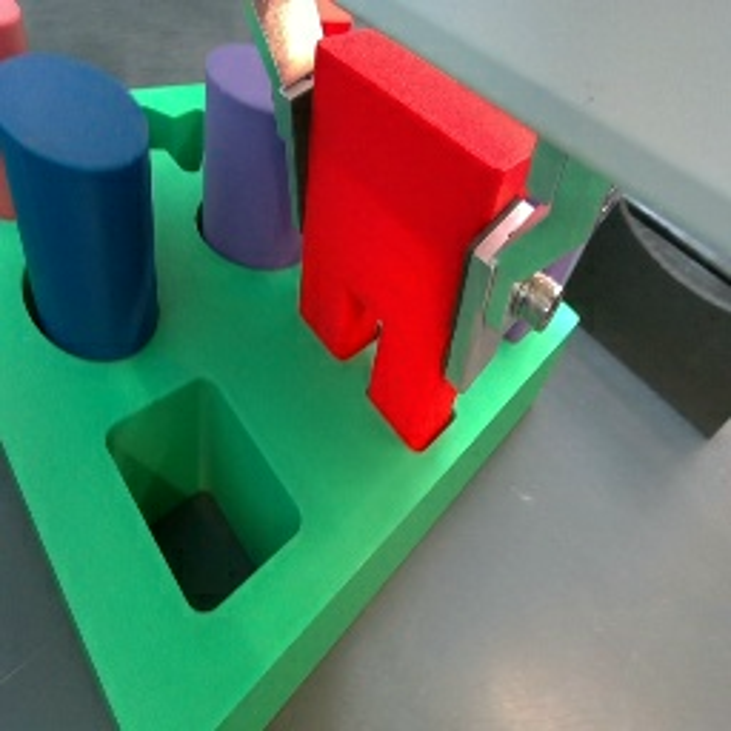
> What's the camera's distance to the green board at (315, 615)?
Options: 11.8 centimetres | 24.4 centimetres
11.8 centimetres
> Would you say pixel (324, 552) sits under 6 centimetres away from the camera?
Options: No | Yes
No
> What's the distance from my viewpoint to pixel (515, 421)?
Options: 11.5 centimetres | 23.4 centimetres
23.4 centimetres
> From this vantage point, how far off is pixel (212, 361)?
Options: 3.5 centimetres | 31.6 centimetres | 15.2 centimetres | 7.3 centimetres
15.2 centimetres
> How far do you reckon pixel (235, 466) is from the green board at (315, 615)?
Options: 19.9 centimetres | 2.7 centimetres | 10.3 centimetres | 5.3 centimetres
5.3 centimetres
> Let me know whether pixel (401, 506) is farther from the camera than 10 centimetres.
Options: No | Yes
Yes
